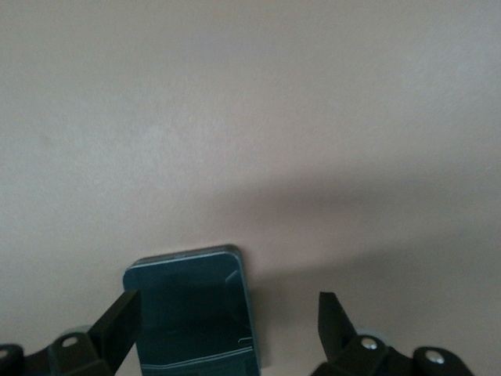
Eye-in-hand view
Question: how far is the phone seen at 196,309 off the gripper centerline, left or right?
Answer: 2.3 cm to the left

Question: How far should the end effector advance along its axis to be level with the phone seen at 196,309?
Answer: 1.7 cm

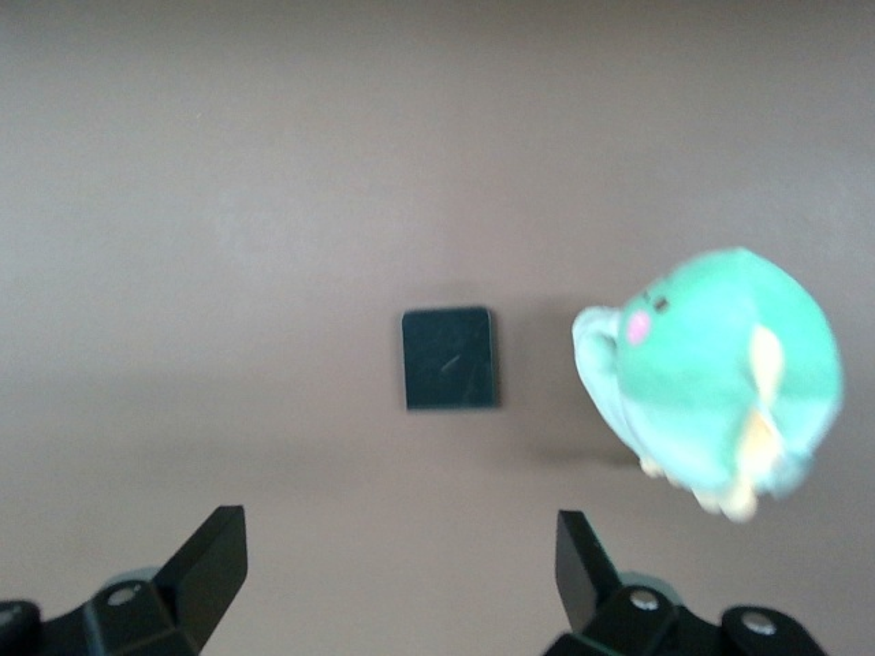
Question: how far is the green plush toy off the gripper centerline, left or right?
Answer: 14.0 cm to the right

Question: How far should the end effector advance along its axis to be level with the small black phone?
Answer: 27.2 cm

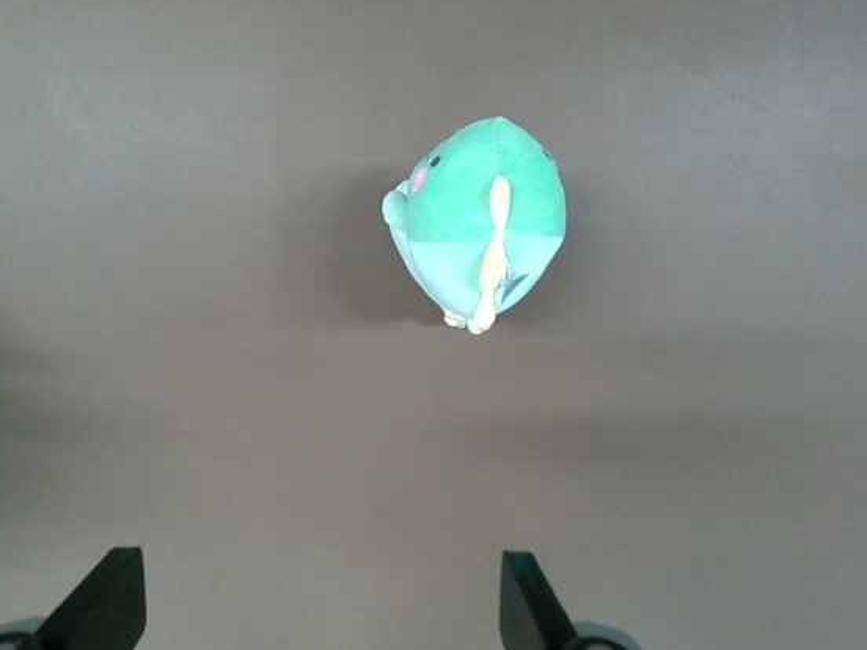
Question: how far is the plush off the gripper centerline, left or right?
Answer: 8.1 cm to the right

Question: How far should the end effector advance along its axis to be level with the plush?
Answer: 21.2 cm

